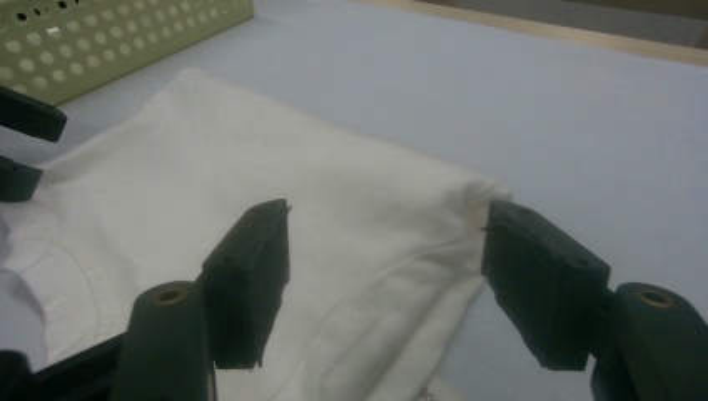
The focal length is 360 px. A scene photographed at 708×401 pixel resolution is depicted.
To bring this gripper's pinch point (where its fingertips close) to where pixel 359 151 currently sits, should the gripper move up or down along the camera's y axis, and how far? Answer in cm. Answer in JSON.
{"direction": "up", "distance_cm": 3.9}

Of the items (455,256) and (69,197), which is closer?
(455,256)

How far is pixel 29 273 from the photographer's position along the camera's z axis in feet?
0.62

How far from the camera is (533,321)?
2.93 inches

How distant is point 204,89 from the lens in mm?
314

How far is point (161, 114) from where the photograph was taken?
0.29 m

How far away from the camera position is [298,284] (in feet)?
0.58

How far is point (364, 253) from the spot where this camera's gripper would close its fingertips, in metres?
0.08

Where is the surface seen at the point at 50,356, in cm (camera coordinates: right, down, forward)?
(-13.2, 6.8, 15.7)

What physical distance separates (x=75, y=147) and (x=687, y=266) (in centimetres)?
38.4

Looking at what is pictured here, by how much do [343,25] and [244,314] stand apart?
401 millimetres

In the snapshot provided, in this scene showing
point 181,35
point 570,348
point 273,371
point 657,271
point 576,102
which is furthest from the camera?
point 181,35

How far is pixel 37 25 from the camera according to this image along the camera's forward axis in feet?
0.92

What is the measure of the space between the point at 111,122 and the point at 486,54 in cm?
33.3

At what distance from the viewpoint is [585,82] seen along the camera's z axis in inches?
11.69

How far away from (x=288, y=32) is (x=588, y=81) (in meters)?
0.30

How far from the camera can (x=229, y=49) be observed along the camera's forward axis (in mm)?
377

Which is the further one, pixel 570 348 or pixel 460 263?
pixel 460 263

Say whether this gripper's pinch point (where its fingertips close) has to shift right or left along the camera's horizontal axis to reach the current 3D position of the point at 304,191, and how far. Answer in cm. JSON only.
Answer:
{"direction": "left", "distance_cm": 3.9}

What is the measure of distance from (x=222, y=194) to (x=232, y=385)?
4.53 inches

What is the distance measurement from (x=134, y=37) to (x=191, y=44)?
60 millimetres

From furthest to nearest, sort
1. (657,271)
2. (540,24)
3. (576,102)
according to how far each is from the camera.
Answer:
(540,24) > (576,102) > (657,271)

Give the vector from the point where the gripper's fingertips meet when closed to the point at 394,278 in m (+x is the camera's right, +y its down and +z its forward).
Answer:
(0.011, 0.031, 0.065)

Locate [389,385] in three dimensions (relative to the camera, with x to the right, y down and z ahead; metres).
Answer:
(0.014, 0.073, 0.143)

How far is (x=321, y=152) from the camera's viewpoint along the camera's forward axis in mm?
247

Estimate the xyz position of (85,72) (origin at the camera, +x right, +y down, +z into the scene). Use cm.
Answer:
(-23.8, -11.4, 32.0)
